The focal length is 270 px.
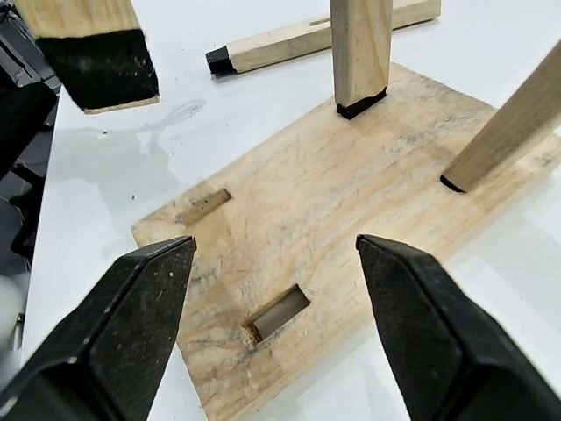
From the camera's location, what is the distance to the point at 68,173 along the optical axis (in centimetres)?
27.2

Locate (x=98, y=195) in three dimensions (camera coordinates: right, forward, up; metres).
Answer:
(-0.165, 0.245, 0.029)

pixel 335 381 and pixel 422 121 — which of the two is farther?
pixel 422 121

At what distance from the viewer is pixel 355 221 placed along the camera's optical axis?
15.1 cm

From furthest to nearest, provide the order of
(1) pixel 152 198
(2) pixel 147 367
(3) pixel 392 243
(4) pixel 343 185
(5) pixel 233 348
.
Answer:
(1) pixel 152 198 > (4) pixel 343 185 > (5) pixel 233 348 > (3) pixel 392 243 > (2) pixel 147 367

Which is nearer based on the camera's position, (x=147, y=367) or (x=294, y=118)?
(x=147, y=367)

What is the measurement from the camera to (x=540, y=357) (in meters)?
0.124

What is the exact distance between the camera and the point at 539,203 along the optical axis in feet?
0.517

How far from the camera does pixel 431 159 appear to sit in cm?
16.0

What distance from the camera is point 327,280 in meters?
0.137

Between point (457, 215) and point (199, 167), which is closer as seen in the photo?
point (457, 215)

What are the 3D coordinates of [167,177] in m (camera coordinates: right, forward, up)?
(-0.099, 0.238, 0.044)

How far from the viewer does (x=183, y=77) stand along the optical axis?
1.040 ft

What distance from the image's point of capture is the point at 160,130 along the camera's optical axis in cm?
27.5

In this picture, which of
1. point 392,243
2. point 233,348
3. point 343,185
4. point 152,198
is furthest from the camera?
point 152,198

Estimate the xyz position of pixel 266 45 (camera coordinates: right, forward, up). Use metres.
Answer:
(-0.012, 0.272, 0.185)

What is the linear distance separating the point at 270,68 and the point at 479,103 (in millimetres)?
202

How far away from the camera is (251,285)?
14.4 cm

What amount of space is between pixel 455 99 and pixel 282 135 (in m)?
0.119

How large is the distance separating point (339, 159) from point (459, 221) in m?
0.079

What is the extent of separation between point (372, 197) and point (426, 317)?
107mm

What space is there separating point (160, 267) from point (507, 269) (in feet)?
0.567

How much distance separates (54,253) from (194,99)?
0.651ft
